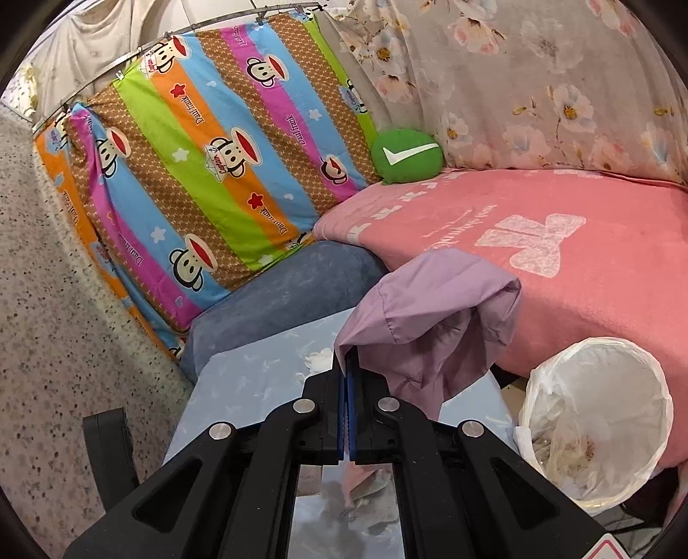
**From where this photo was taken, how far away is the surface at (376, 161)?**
1220 millimetres

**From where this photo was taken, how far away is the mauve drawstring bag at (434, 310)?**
91 millimetres

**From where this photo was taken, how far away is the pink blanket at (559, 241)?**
416 millimetres

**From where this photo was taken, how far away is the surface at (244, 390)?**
524 millimetres

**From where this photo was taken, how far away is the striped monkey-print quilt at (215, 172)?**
862 millimetres

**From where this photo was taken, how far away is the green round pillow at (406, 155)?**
1137 millimetres

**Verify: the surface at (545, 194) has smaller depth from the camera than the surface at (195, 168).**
yes

